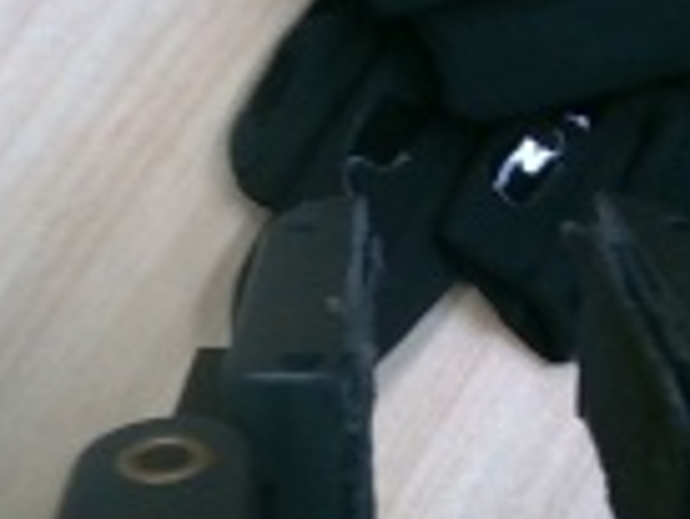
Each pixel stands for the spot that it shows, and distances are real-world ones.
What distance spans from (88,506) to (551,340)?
0.13 metres

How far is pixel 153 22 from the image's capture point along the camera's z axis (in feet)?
0.65

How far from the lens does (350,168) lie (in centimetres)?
18.2

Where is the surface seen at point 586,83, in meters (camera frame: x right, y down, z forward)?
(0.043, -0.031, 0.191)

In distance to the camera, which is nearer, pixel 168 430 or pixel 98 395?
pixel 168 430

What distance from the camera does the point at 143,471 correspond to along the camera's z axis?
7.7cm

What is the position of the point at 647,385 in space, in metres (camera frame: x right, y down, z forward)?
(0.025, 0.010, 0.088)

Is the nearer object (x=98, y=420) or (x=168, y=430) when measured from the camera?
(x=168, y=430)

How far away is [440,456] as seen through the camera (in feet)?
0.62

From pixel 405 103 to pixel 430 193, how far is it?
16 millimetres

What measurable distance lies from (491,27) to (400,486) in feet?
0.26

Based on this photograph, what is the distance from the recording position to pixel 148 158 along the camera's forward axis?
0.19 metres

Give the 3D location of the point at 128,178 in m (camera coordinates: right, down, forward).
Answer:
(-0.037, -0.014, 0.190)

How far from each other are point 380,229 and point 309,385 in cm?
10.1

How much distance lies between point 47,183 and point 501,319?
0.08 metres

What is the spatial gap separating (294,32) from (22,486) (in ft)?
0.29

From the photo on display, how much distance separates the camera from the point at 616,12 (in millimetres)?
195

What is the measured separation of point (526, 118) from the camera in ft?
0.62

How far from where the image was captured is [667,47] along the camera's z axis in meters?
0.20

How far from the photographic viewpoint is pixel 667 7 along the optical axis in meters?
0.20
